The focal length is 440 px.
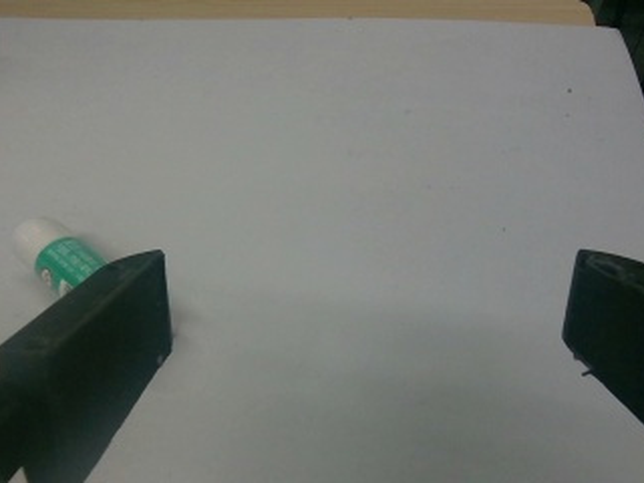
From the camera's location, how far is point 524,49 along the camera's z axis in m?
0.304

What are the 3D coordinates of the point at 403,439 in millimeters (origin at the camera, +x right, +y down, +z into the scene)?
(30, 73, 159)

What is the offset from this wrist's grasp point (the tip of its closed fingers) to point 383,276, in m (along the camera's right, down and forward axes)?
(0.019, 0.008, 0.091)

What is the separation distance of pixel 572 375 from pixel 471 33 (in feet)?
0.863

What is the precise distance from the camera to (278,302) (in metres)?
0.200

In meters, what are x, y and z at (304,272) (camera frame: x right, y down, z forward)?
(-0.008, 0.015, 0.209)

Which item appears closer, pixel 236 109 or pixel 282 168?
pixel 282 168

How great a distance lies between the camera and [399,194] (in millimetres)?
234

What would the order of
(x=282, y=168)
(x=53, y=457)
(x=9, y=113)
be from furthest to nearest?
(x=9, y=113) > (x=282, y=168) > (x=53, y=457)

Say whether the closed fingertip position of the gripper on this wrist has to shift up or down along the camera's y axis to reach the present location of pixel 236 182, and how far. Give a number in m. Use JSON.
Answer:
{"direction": "up", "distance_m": 0.043}

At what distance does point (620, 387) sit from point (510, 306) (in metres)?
0.114

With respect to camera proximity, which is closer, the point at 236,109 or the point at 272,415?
the point at 272,415

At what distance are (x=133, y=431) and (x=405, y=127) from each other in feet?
0.701

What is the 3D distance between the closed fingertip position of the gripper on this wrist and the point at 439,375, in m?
0.083

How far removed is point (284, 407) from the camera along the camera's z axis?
0.559 feet

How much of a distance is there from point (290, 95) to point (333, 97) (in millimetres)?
30

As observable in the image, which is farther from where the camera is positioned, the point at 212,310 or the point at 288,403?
the point at 212,310

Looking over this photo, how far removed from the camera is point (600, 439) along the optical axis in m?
0.152

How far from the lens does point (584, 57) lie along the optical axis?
0.289m

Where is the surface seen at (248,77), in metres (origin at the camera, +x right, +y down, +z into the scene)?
(-0.055, -0.123, 0.327)

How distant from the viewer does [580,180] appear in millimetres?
226

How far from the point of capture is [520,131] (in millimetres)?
253

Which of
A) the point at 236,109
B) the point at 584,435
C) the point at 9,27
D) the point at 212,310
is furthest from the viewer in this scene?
the point at 9,27

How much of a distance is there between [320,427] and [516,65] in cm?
26.5

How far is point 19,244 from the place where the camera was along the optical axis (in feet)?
0.701

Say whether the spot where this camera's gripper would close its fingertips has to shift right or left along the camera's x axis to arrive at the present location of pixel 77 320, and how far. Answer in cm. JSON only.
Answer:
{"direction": "left", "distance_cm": 4.7}

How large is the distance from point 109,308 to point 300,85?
10.60 inches
